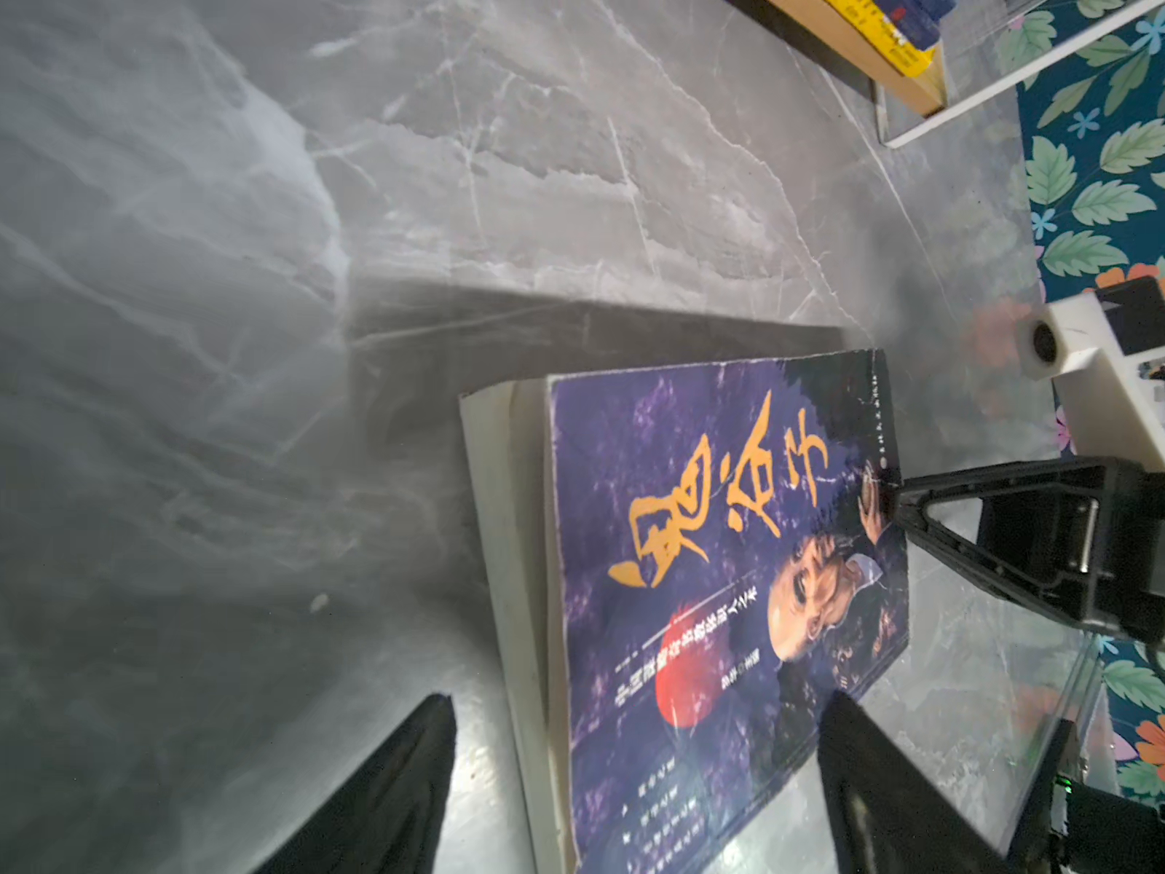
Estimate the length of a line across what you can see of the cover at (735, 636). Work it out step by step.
Physical size: about 13.8 cm
Opposite edges: (721, 363), (745, 821)
Apparent size = sqrt((745 - 721)^2 + (821 - 363)^2) = 459 px
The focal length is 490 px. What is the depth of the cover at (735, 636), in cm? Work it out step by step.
Distance = focal length * physical size / apparent size = 490 * 13.8 / 459 = 14.7 cm
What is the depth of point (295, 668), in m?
0.101
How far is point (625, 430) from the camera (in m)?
0.125
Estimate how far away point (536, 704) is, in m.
0.117
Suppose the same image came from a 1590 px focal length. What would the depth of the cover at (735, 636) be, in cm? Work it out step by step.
Distance = focal length * physical size / apparent size = 1590 * 13.8 / 459 = 47.8 cm
